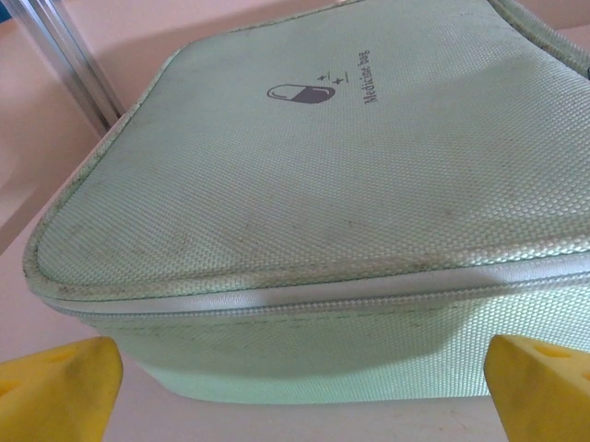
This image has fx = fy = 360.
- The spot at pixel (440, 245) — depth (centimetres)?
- ~9.1 cm
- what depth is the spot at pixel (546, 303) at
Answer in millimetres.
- ~91 mm
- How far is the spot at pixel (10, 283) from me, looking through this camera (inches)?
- ~10.5 in
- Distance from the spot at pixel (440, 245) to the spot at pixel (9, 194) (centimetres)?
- ~42.6 cm
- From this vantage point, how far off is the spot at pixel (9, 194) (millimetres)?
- ~363 mm
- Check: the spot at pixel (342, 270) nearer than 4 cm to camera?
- nope
